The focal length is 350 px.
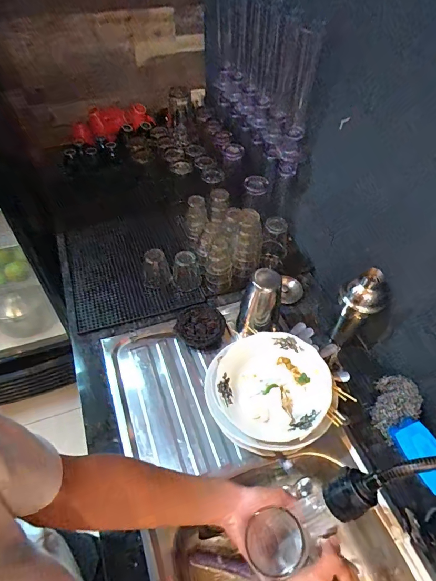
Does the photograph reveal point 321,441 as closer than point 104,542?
No

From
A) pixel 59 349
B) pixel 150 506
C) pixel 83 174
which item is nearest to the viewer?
pixel 150 506

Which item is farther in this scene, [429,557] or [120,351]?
[120,351]

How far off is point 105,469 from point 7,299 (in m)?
1.045

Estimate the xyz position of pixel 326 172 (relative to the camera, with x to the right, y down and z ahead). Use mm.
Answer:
(258, -280, 842)

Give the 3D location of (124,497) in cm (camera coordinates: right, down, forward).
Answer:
(-11.4, 25.3, 42.2)

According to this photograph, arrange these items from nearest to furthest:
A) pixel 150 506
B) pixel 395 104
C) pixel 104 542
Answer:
pixel 150 506 → pixel 104 542 → pixel 395 104

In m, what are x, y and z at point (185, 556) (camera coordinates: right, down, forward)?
(-0.058, 0.470, 0.610)

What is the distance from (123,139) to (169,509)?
44.32 inches

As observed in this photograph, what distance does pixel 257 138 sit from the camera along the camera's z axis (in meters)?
0.924

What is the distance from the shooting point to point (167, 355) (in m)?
0.733

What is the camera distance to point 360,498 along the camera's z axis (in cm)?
39.5

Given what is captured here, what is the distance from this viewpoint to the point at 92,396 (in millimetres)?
676

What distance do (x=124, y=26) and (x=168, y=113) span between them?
0.886 feet

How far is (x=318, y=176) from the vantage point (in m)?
0.855

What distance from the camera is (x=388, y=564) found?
61.0 cm

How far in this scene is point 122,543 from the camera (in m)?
0.517

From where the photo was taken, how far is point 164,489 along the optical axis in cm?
45.4

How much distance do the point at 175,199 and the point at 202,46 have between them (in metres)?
0.587

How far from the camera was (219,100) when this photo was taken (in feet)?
3.560

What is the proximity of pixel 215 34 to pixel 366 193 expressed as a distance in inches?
26.96

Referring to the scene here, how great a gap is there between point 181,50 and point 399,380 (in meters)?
1.240
